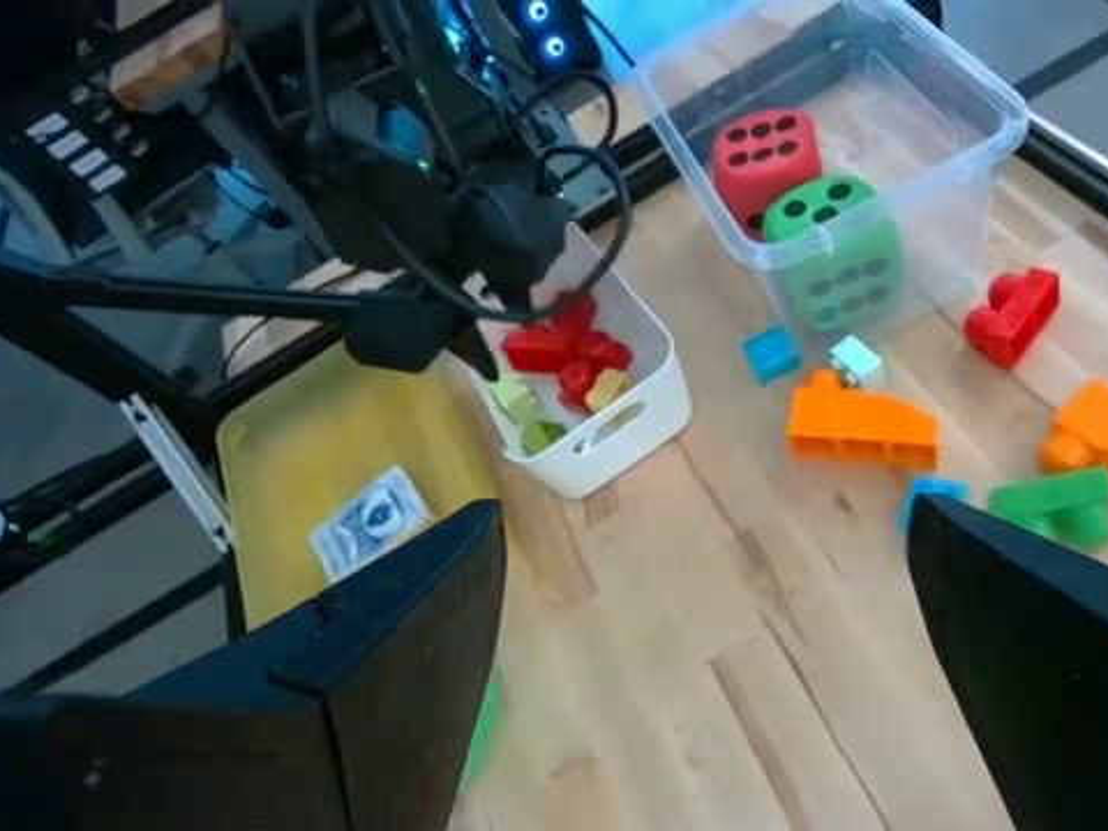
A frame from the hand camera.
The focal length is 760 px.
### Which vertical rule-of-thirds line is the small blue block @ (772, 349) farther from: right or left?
left

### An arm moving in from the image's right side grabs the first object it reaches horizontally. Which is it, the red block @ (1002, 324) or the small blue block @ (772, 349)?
the red block

